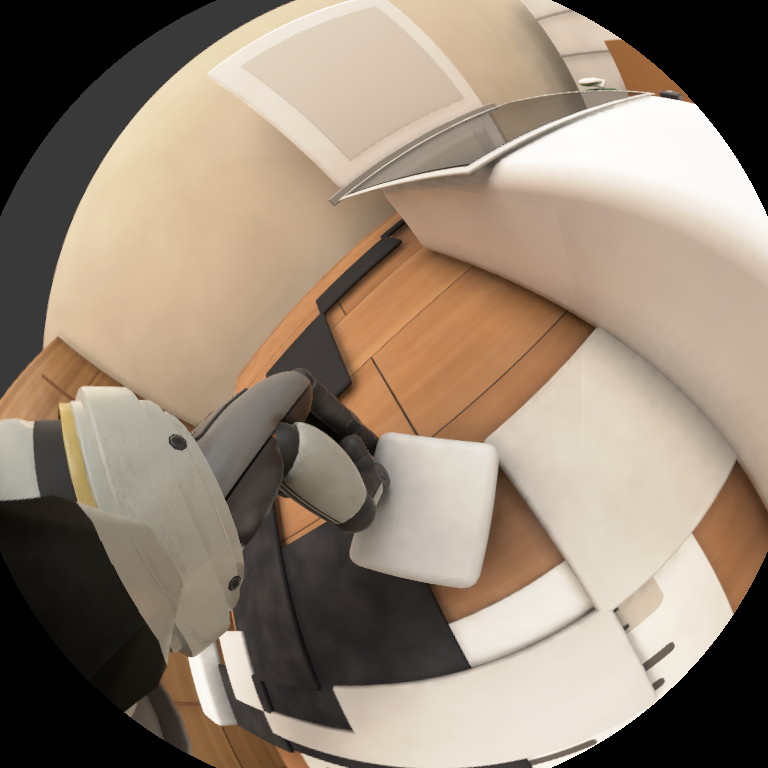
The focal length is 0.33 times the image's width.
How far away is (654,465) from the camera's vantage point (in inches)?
3.04

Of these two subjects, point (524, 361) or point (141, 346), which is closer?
point (524, 361)

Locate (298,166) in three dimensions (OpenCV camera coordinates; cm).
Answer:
(-24.8, -63.0, 51.0)

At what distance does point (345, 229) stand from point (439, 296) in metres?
0.584

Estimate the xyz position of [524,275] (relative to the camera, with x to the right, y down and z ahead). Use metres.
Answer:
(0.121, -0.094, 0.181)

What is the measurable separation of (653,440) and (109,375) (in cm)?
136.8

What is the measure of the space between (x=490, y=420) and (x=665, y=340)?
0.450 feet

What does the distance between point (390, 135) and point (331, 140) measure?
14.1 cm

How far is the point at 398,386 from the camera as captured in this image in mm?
253

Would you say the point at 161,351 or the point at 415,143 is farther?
the point at 161,351

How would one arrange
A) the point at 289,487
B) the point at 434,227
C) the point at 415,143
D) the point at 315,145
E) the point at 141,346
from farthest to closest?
the point at 141,346, the point at 415,143, the point at 315,145, the point at 434,227, the point at 289,487

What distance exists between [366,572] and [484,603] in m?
0.096

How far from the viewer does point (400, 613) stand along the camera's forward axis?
129mm

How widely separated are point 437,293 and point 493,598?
305mm

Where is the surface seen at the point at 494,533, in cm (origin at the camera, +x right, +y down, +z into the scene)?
(7.2, 9.7, 13.3)

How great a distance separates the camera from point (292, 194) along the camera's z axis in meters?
0.560

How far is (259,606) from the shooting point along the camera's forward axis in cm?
19.0

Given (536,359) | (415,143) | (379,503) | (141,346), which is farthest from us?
(141,346)

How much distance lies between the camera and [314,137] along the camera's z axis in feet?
1.137

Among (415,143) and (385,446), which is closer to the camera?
(385,446)

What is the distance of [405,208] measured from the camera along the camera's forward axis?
267 millimetres

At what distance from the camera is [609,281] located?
0.096 metres

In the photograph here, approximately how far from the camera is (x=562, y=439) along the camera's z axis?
125 millimetres
